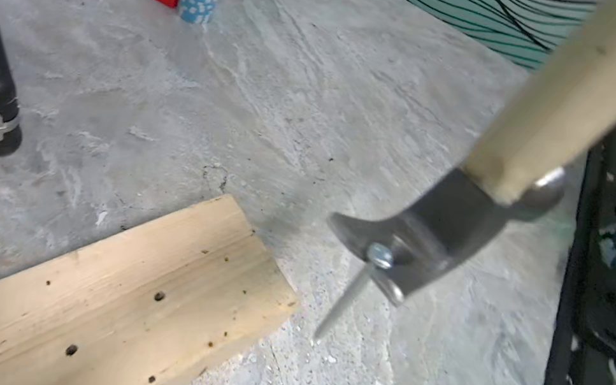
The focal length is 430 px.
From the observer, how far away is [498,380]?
32.9 cm

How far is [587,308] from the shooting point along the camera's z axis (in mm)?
386

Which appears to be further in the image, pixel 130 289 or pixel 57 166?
pixel 57 166

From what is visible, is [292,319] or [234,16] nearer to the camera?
[292,319]

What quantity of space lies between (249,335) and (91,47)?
0.948ft

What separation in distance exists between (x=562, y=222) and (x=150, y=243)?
1.284 ft

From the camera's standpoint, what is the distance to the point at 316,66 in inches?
18.69

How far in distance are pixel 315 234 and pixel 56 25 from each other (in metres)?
0.301

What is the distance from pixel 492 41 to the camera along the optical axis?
2.296 ft

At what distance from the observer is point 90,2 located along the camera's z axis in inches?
15.67

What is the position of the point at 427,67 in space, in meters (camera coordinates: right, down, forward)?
(0.136, -0.142, 0.554)

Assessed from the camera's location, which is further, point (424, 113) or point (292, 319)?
point (424, 113)

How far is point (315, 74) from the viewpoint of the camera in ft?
1.525

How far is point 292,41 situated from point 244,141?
172 millimetres

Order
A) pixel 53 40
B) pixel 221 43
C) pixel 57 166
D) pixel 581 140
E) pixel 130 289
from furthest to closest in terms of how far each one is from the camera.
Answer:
pixel 221 43 > pixel 53 40 > pixel 57 166 > pixel 130 289 > pixel 581 140

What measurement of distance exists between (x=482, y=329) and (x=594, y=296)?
0.109 meters

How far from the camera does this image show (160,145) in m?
0.326

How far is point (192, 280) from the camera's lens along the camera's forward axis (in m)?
0.230

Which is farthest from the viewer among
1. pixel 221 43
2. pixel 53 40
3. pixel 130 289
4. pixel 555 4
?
pixel 555 4

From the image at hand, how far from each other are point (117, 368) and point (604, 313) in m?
0.366

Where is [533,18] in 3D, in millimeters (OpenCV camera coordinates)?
(299, -228, 665)

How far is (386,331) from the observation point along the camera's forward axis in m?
0.313

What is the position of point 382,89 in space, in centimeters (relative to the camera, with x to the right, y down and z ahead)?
(7.5, -10.6, 49.3)
